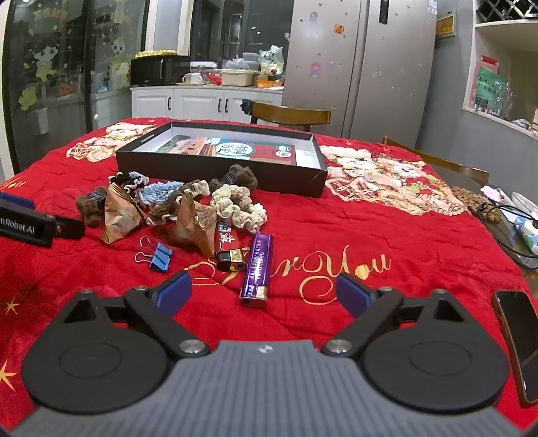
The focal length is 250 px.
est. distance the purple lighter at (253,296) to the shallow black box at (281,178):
19 cm
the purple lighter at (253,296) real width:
2 cm
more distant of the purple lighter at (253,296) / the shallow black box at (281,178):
The shallow black box
